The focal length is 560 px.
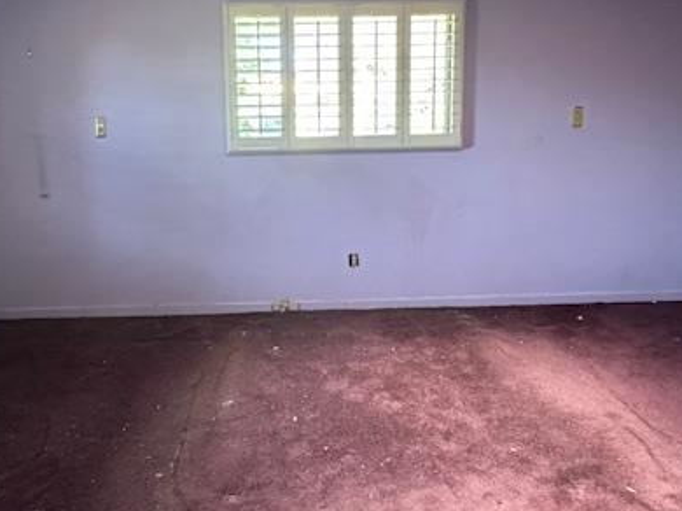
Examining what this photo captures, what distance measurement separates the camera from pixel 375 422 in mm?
2873

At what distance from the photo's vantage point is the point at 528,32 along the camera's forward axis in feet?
12.7

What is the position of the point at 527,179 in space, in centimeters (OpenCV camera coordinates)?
(131, -56, 413)

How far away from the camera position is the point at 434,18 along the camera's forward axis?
12.3 feet

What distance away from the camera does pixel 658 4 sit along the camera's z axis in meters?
3.92

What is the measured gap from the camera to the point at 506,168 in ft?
13.4

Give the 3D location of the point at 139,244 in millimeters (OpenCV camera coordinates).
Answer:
(-1437, -85, 3894)

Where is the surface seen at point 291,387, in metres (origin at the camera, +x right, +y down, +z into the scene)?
(-0.28, 0.71, 3.16)

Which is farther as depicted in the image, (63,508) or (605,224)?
(605,224)

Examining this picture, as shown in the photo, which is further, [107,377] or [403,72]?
[403,72]

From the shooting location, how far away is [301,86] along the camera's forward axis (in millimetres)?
3750

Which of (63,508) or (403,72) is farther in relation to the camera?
(403,72)

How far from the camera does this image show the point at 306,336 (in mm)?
3772

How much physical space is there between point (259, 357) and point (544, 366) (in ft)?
5.43

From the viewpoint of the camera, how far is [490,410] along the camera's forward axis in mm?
3008

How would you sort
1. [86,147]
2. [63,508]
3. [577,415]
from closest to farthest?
[63,508], [577,415], [86,147]

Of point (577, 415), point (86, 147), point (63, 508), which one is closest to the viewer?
point (63, 508)

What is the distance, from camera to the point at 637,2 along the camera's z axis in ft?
12.8

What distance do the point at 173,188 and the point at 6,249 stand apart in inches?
50.3

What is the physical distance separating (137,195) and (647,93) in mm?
3627

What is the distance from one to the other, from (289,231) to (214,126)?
35.7 inches

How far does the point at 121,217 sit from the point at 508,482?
284 centimetres

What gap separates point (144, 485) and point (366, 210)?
2.31 metres
